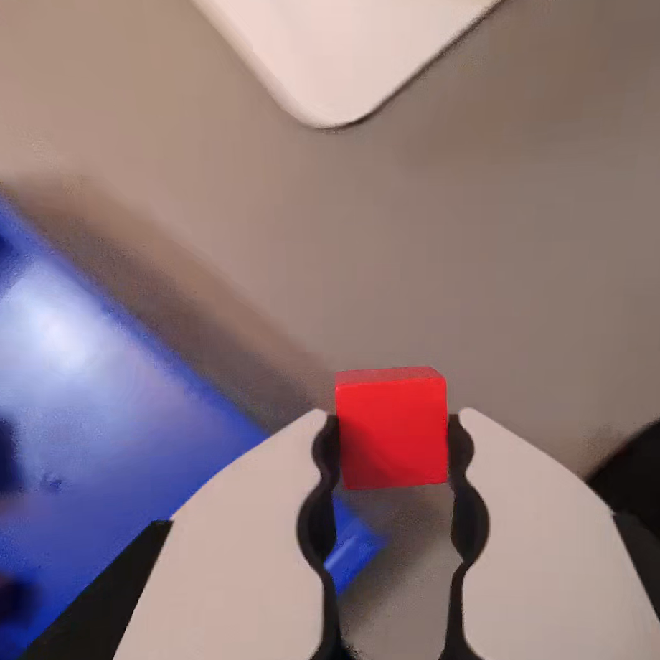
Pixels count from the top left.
depth at the spot at (561,245): 31 centimetres
real distance the spot at (411,127) to the spot at (75,38): 18 centimetres
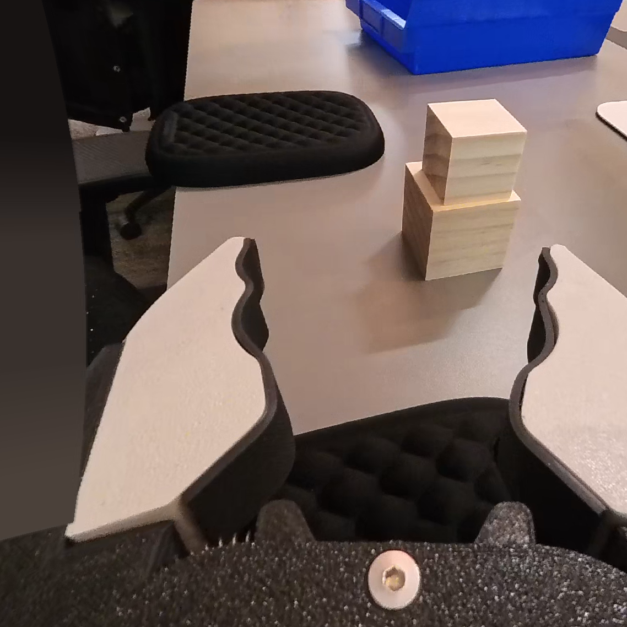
depth at the spot at (107,364): 9 centimetres
real distance the spot at (546,57) to the spot at (420,328): 47 centimetres
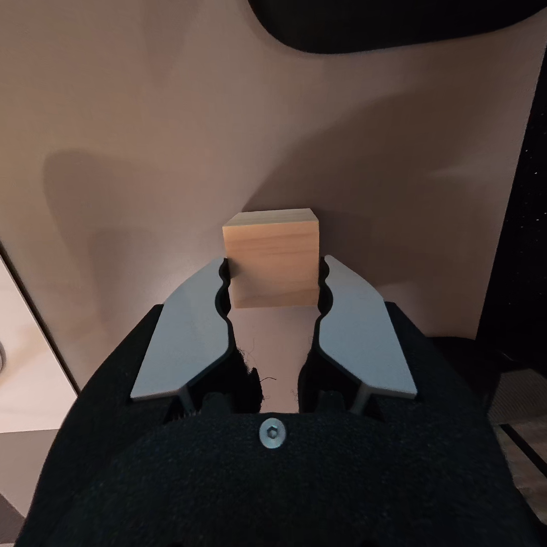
depth at the spot at (495,256): 18 centimetres
real distance the spot at (277,108) to the spot at (46,130): 15 centimetres
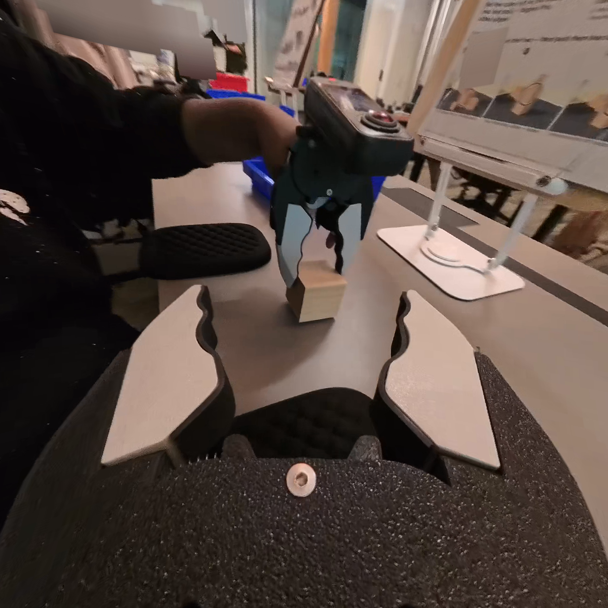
depth at the spot at (494,230): 60 centimetres
real distance the spot at (427,43) to the spot at (322,338): 667 centimetres
